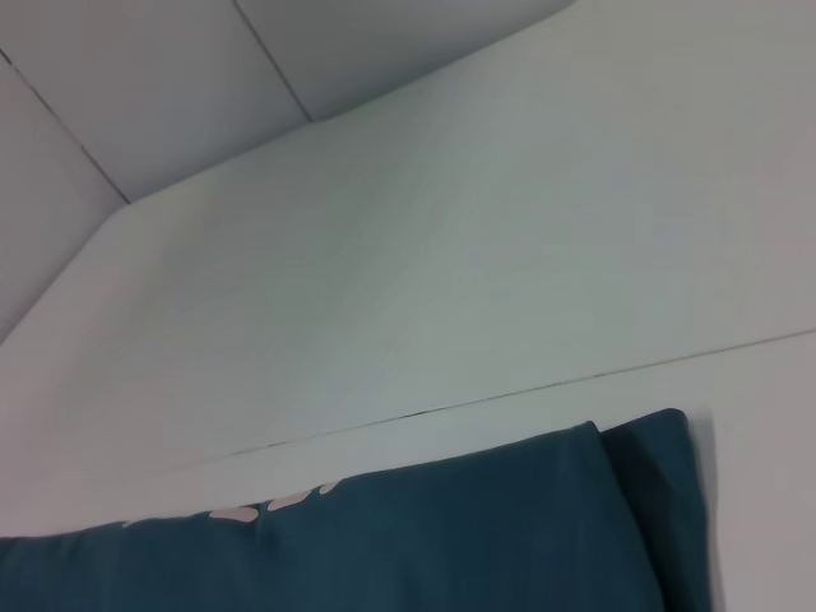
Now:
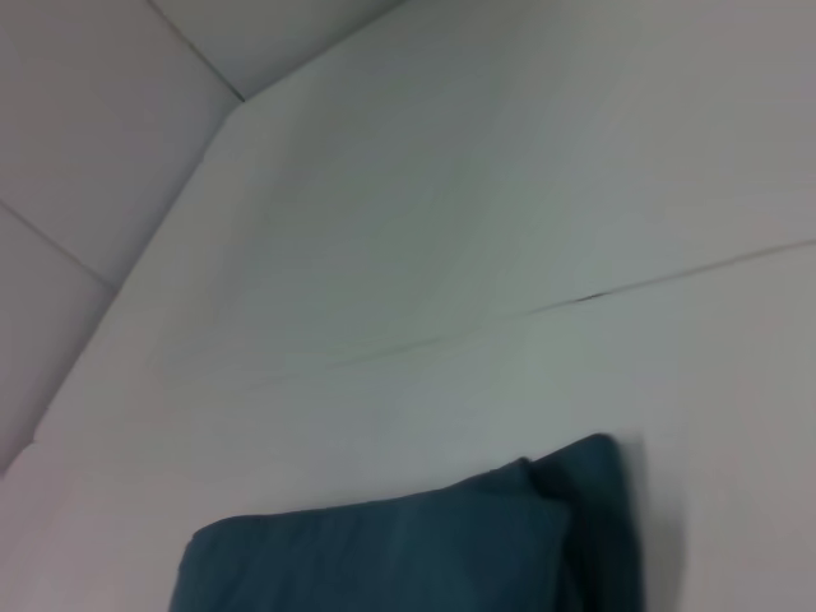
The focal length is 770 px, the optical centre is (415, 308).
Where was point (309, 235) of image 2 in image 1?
[171, 339]
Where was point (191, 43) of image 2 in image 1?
[82, 146]
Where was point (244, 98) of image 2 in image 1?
[129, 201]
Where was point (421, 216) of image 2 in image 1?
[278, 330]
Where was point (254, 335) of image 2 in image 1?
[100, 435]
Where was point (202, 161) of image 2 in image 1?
[77, 257]
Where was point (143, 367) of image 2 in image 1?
out of view
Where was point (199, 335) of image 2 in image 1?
[44, 432]
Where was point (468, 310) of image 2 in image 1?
[307, 422]
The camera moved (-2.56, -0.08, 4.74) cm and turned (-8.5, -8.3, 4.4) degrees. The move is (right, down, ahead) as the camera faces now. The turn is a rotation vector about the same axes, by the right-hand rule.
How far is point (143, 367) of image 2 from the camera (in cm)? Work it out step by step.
Match in image 1: out of view, so can't triangulate
Depth by eye ~ 78.2 cm
